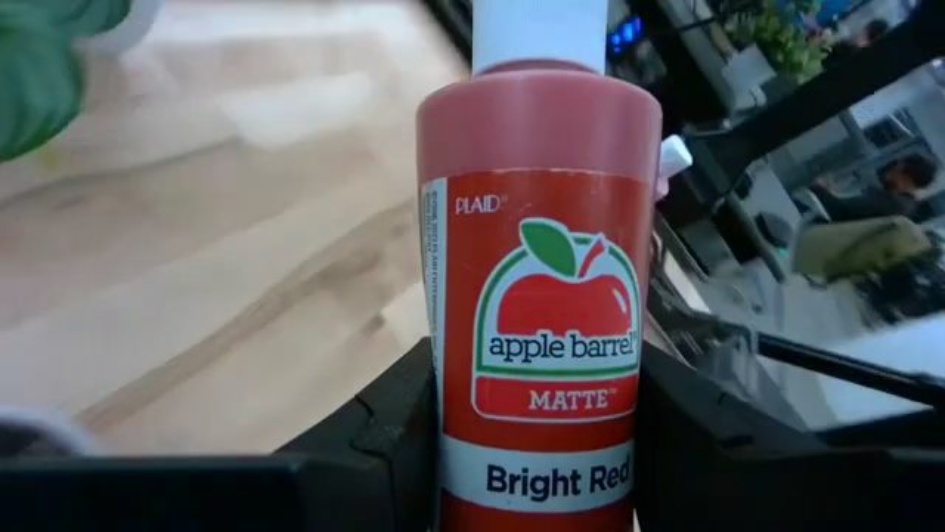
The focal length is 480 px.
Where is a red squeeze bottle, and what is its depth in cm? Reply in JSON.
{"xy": [539, 132], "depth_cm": 7.3}
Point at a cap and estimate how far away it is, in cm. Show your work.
Location: (526, 30)
Endpoints: (474, 36), (604, 36)
Size in pixels = 604 - 474 = 130 px
Physical size ≈ 2.4 cm
Distance = focal length * physical size / size in pixels = 480 * 2.4 / 130 = 8.9 cm
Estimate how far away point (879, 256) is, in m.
2.852
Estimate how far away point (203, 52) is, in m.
0.317
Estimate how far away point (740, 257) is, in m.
0.933
